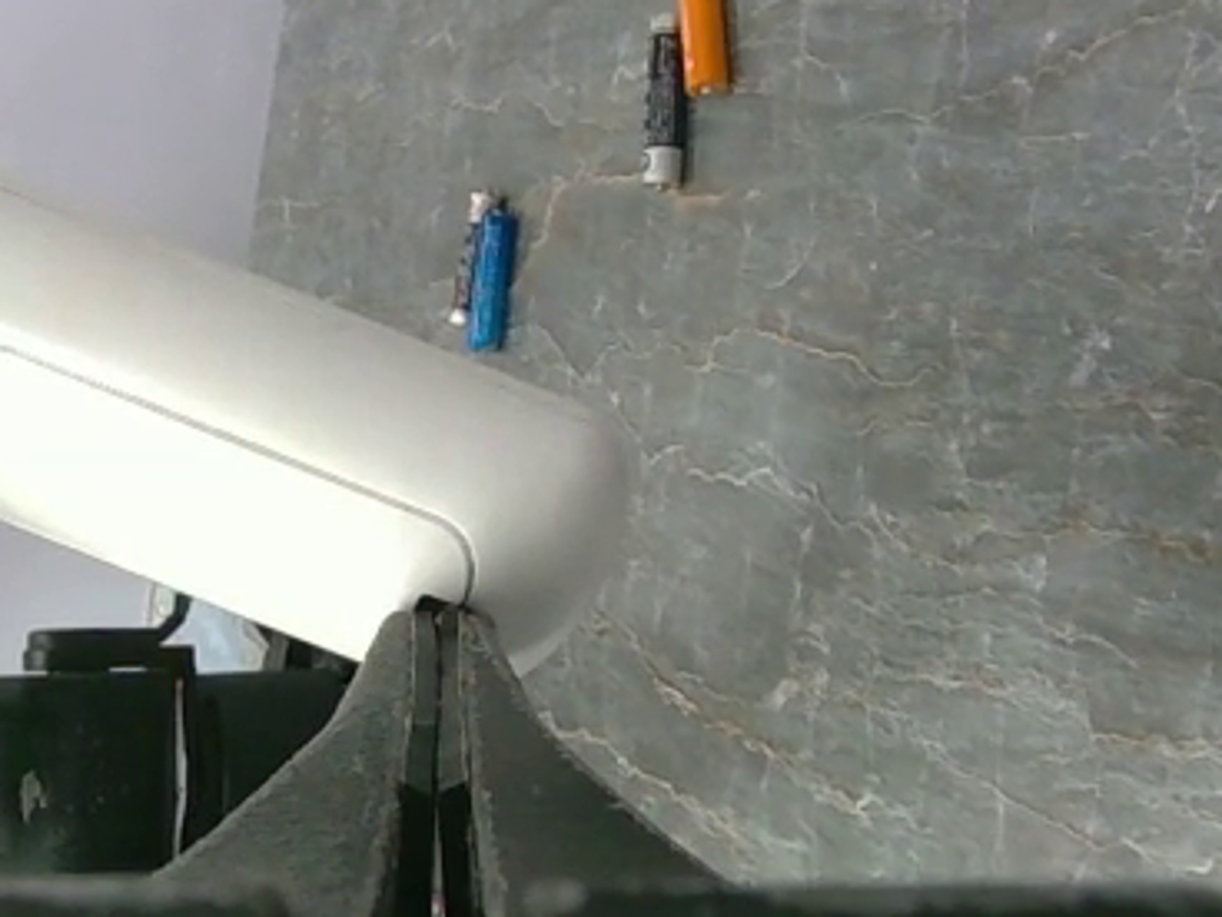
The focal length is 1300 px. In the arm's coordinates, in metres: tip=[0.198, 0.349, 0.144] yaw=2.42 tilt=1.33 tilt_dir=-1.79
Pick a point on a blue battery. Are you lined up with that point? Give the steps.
Blue battery: pixel (486, 267)
Where the gripper would land if it went straight down: (1166, 641)
Offset right in the picture ≈ -0.206 m
Offset up in the picture ≈ 0.119 m
Picture right, in the arm's axes = (cos(yaw), sin(yaw)) = (cos(2.42), sin(2.42)) = (-0.751, 0.661)
Picture up, in the arm's axes = (-sin(yaw), cos(yaw)) = (-0.661, -0.751)
Move = offset right × picture right + offset up × picture up = -0.206 × (-0.751, 0.661) + 0.119 × (-0.661, -0.751) = (0.076, -0.226) m
Target = tip + move = (0.198, 0.349) + (0.076, -0.226) = (0.274, 0.123) m
Length of the move = √(0.076² + (-0.226)²) = 0.238 m
Lined up (within 0.02 m)? 0.238 ≥ 0.02, so no
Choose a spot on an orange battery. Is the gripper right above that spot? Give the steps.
Orange battery: pixel (698, 4)
Where the gripper would land if it went straight down: (1166, 641)
Offset right in the picture ≈ -0.096 m
Offset up in the picture ≈ 0.154 m
Picture right, in the arm's axes = (cos(yaw), sin(yaw)) = (cos(2.42), sin(2.42)) = (-0.751, 0.661)
Picture up, in the arm's axes = (-sin(yaw), cos(yaw)) = (-0.661, -0.751)
Move = offset right × picture right + offset up × picture up = -0.096 × (-0.751, 0.661) + 0.154 × (-0.661, -0.751) = (-0.030, -0.179) m
Target = tip + move = (0.198, 0.349) + (-0.030, -0.179) = (0.168, 0.170) m
Length of the move = √((-0.030)² + (-0.179)²) = 0.181 m
Lined up (within 0.02 m)? 0.181 ≥ 0.02, so no
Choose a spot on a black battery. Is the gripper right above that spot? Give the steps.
Black battery: pixel (665, 104)
Where the gripper would land if it went straight down: (1166, 641)
Offset right in the picture ≈ -0.113 m
Offset up in the picture ≈ 0.135 m
Picture right, in the arm's axes = (cos(yaw), sin(yaw)) = (cos(2.42), sin(2.42)) = (-0.751, 0.661)
Picture up, in the arm's axes = (-sin(yaw), cos(yaw)) = (-0.661, -0.751)
Move = offset right × picture right + offset up × picture up = -0.113 × (-0.751, 0.661) + 0.135 × (-0.661, -0.751) = (-0.004, -0.176) m
Target = tip + move = (0.198, 0.349) + (-0.004, -0.176) = (0.194, 0.173) m
Length of the move = √((-0.004)² + (-0.176)²) = 0.176 m
Lined up (within 0.02 m)? 0.176 ≥ 0.02, so no
